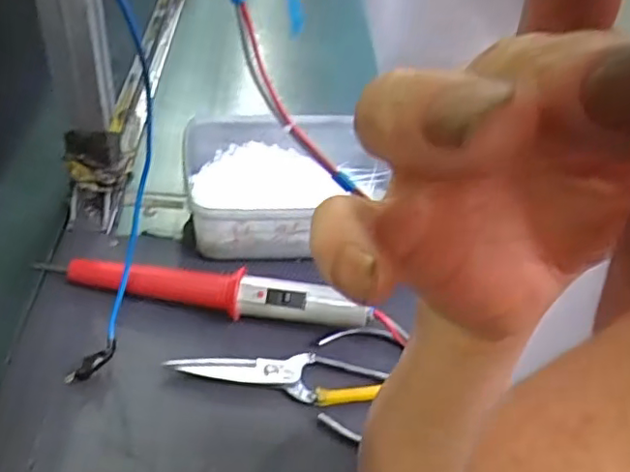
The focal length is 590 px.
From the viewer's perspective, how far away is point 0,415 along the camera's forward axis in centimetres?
40.8

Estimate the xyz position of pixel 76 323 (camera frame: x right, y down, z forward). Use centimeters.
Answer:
(-19.1, 7.0, 46.6)

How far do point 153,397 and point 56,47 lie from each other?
297mm

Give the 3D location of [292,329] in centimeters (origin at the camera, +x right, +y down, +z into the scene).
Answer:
(-1.9, 7.8, 49.3)

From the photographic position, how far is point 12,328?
1.489 ft

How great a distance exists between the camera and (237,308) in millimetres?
477

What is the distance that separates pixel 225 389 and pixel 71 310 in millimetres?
146

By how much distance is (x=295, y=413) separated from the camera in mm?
438

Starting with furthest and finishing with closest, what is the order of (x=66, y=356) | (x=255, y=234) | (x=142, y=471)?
(x=255, y=234) > (x=66, y=356) > (x=142, y=471)

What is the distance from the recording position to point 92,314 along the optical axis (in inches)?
18.59

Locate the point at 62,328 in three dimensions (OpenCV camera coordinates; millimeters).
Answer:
(-201, 74, 461)

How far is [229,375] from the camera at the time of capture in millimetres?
445

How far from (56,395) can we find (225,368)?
0.125m

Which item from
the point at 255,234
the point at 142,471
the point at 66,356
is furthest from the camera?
the point at 255,234

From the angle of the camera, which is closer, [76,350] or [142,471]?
[142,471]

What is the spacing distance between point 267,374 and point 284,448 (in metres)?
0.056

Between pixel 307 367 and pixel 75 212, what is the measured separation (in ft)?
0.870

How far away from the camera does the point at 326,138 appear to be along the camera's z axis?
0.635 m

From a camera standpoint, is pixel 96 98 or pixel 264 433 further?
pixel 96 98

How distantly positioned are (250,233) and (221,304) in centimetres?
6.7

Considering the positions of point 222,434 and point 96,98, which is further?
point 96,98

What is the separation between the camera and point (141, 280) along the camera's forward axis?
488 millimetres

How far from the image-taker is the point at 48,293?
1.583 ft
